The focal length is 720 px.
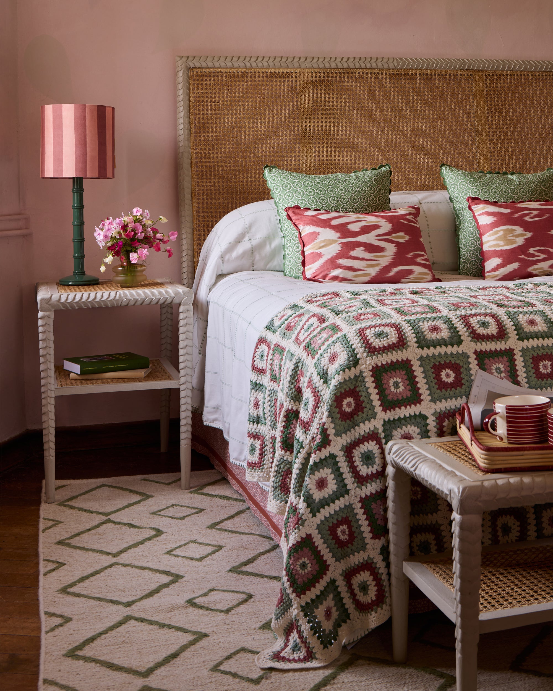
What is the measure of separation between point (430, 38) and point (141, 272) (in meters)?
1.77

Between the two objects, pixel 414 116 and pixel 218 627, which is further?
pixel 414 116

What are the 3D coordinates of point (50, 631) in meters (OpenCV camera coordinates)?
(-0.51, 0.64, 1.61)

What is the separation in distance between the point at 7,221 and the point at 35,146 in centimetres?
34

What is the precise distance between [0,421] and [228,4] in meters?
1.94

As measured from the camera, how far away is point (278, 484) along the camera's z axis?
162 cm

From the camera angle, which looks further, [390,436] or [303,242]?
[303,242]

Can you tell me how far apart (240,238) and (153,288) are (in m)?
0.40

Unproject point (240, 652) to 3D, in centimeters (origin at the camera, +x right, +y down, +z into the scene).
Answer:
(-8, 65, 152)

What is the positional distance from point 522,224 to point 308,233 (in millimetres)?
763

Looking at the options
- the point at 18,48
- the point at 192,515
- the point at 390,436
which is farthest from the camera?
the point at 18,48

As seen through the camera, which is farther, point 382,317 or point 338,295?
point 338,295

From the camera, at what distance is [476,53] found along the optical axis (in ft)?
10.9

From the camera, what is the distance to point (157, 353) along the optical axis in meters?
3.10

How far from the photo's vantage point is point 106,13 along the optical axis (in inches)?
113

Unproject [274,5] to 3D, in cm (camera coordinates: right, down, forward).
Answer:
(-1, -145, 306)

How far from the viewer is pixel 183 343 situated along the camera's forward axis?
2.47 meters

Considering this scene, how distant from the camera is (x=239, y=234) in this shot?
2697mm

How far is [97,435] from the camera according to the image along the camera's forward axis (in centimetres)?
304

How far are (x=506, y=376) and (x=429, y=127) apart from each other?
2016 millimetres

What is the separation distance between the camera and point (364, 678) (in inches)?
56.1

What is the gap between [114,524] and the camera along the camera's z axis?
2201mm

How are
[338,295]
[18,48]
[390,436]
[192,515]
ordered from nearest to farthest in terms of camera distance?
[390,436] → [338,295] → [192,515] → [18,48]
